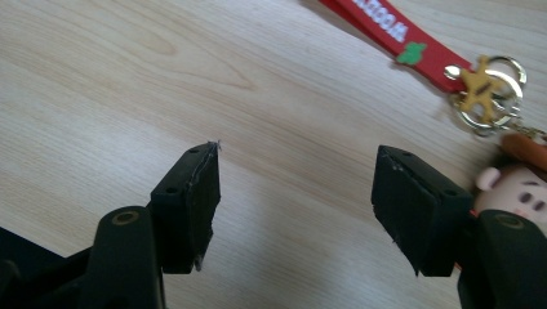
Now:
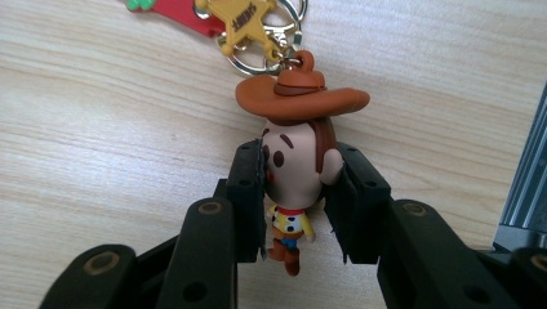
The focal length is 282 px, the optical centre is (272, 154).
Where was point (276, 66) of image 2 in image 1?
[490, 124]
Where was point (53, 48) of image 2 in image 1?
[330, 74]
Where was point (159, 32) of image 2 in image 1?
[408, 81]
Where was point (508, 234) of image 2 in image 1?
out of view
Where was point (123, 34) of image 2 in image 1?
[382, 76]
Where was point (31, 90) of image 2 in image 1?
[303, 99]
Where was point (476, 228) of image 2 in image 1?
out of view
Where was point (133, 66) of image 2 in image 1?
[382, 99]
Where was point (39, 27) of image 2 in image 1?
[325, 59]
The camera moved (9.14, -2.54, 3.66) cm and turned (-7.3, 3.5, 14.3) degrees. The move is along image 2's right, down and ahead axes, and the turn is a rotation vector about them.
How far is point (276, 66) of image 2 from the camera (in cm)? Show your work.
Same point in image 1: (490, 124)
Lens distortion: small
Without the rotation = (490, 124) rotated by (7.3, -3.5, -14.3) degrees = (452, 39)
Parallax in x = 452 - 276 = 176 px
Pixels from centre = 452 - 272 = 180 px
Depth = (focal length * move right - pixels from centre * move ahead) / parallax = (282 * 9.14 - 180 * 3.66) / 176 = (2577.48 - 658.8) / 176 = 1918.68 / 176 = 10.9 cm
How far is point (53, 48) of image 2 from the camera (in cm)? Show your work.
Same point in image 1: (330, 74)
Lens distortion: small
Without the rotation = (330, 74) rotated by (7.3, -3.5, -14.3) degrees = (288, 24)
Parallax in x = 288 - 53 = 235 px
Pixels from centre = 288 - 272 = 16 px
Depth = (focal length * move right - pixels from centre * move ahead) / parallax = (282 * 9.14 - 16 * 3.66) / 235 = (2577.48 - 58.56) / 235 = 2518.92 / 235 = 10.7 cm
